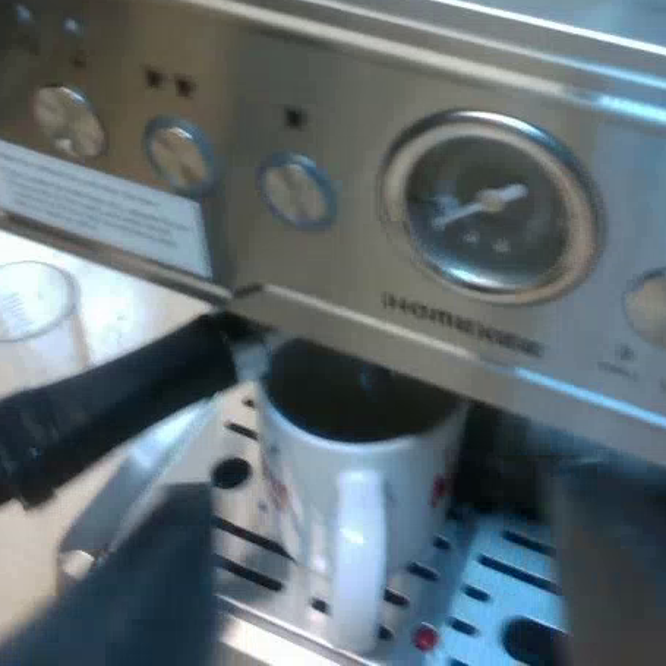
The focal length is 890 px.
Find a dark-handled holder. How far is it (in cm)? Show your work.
Location: (85, 403)
Edges: (47, 385), (84, 471)
Size in pixels = √((84 − 47)² + (471 − 385)²) = 94 px
Real size ≈ 2.7 cm
Depth = focal length × real size / size in pixels = 890 × 2.7 / 94 = 25.6 cm
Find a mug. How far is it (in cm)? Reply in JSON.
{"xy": [297, 505], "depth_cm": 33.7}
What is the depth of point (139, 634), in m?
0.09
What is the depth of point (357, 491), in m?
0.31
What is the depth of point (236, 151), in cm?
20.1
